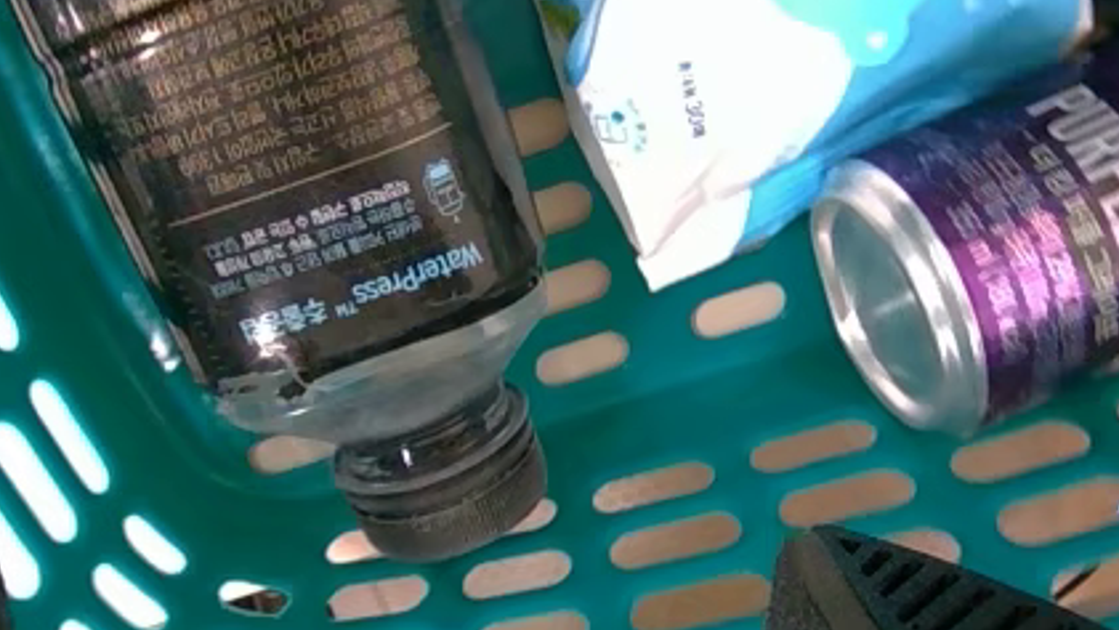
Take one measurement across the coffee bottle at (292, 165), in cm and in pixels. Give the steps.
Actual size ~ 6.0 cm
Edges: (126, 237), (487, 82)
Apparent size = sqrt((487 - 126)**2 + (237 - 82)**2) = 393 px
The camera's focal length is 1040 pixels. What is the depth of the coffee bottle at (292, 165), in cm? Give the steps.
Depth = focal length * actual size / apparent size = 1040 * 6.0 / 393 = 15.9 cm
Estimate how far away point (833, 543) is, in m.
0.110
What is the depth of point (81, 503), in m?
0.204
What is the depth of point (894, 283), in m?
0.185
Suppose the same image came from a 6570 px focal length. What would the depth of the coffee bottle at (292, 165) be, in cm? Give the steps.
Depth = focal length * actual size / apparent size = 6570 * 6.0 / 393 = 100.3 cm
